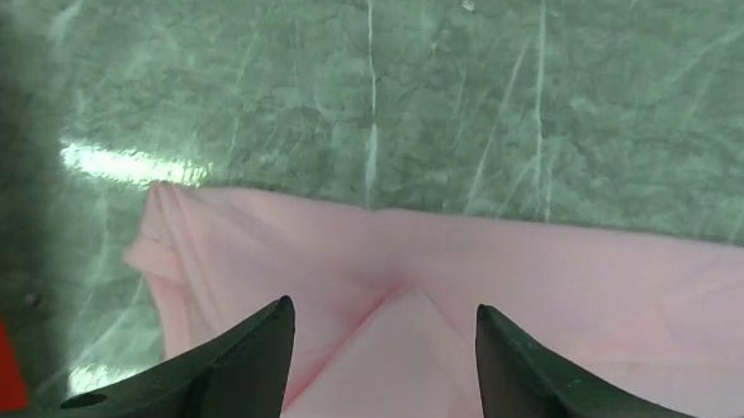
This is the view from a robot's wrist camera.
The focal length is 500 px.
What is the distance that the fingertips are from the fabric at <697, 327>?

Looks like 282 millimeters.

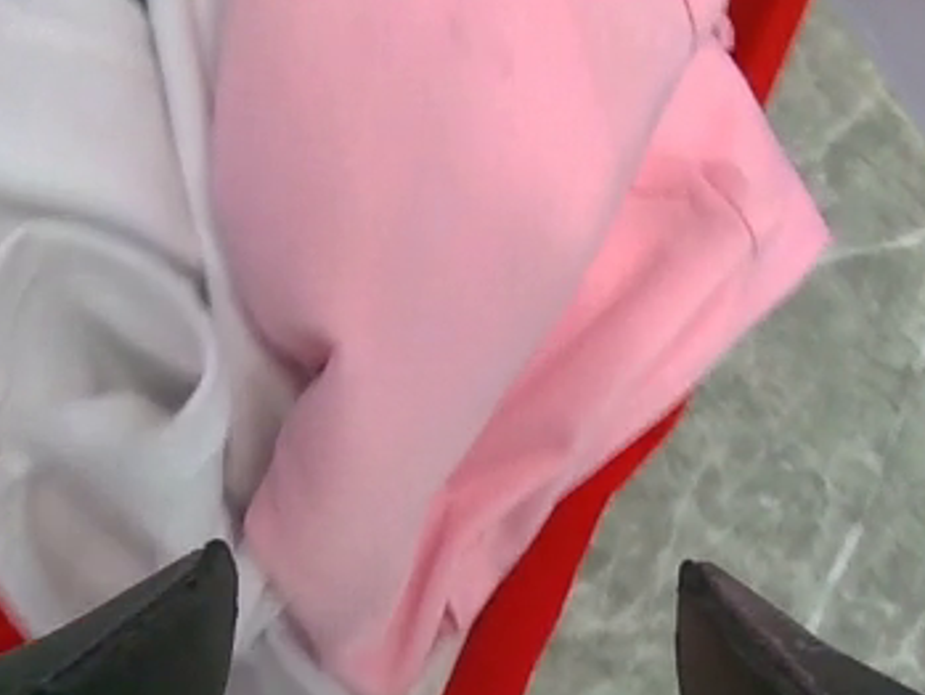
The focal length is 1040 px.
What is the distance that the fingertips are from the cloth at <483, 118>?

Looks like 110 millimeters.

